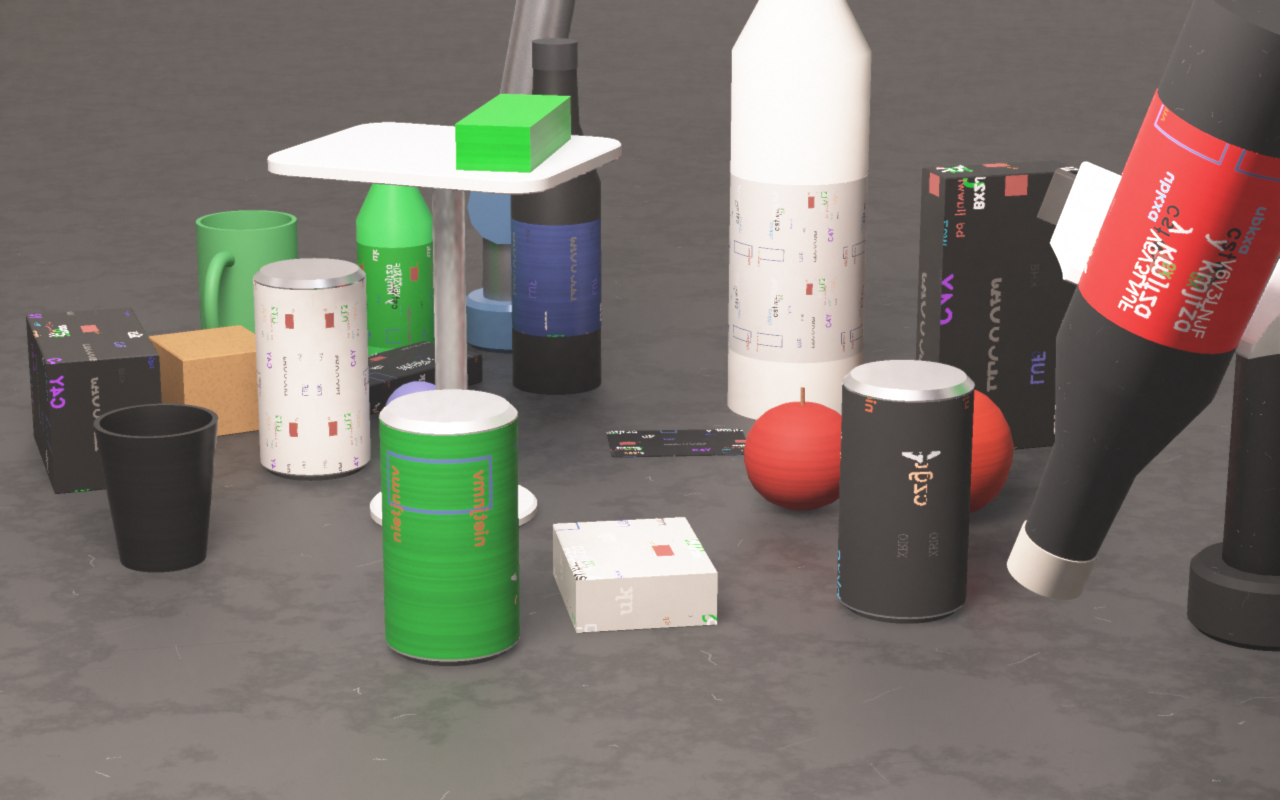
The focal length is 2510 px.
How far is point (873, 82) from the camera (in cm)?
299.2
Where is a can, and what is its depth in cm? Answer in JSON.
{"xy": [905, 490], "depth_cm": 124.1}
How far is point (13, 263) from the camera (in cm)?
204.4
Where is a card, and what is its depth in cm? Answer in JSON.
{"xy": [676, 443], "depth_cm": 156.1}
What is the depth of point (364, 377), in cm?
149.2
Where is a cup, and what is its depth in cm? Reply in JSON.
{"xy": [159, 482], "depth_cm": 131.4}
